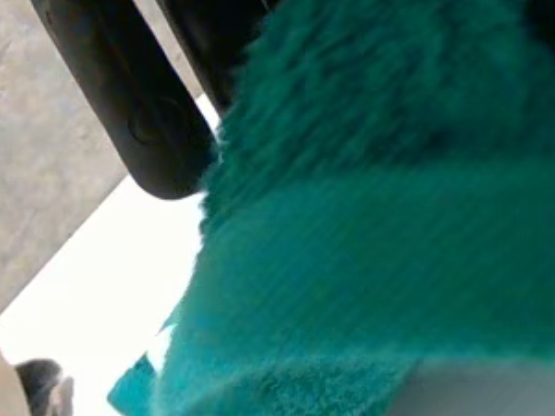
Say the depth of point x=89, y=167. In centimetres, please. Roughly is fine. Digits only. 67
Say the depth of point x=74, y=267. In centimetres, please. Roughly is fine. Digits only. 60
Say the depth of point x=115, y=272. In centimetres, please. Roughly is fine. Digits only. 53
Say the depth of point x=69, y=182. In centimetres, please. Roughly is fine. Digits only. 67
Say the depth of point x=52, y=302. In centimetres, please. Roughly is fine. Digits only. 58
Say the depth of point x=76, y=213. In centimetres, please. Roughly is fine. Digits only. 67
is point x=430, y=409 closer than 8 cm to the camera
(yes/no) No
